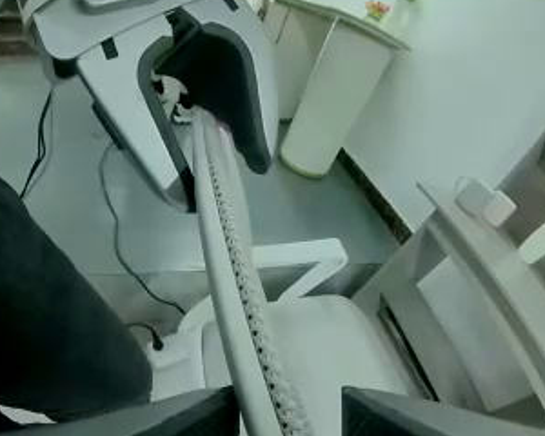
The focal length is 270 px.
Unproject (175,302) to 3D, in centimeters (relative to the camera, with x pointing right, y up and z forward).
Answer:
(-31.1, -26.1, 81.9)

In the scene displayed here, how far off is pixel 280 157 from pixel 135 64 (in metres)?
1.389

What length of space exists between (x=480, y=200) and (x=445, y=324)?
21.94 inches

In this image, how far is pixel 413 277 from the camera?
996 mm

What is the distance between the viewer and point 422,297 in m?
0.988

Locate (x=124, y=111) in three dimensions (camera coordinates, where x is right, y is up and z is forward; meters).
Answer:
(-0.070, 0.052, 0.122)

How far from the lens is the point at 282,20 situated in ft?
4.842

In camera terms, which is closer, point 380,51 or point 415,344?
point 415,344

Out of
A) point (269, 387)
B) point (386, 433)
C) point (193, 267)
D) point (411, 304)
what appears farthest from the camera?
point (411, 304)

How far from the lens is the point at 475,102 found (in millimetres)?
942

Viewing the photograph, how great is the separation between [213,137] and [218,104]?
2.7cm

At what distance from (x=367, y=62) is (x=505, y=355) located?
127.8 centimetres

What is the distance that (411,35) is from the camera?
1217 millimetres

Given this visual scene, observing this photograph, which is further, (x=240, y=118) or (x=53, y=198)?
(x=53, y=198)

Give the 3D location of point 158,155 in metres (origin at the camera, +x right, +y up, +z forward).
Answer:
(-0.057, 0.032, 0.135)

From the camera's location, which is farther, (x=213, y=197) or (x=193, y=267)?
(x=193, y=267)

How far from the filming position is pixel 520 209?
2.488ft

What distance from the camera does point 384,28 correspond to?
1293 mm

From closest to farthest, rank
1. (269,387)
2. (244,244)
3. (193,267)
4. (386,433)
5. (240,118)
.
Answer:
(386,433) < (269,387) < (244,244) < (240,118) < (193,267)

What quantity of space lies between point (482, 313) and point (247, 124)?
108.7 centimetres

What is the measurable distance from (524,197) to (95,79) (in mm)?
1147

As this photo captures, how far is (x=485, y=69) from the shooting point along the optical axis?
34.99 inches

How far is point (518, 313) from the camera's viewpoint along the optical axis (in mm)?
433
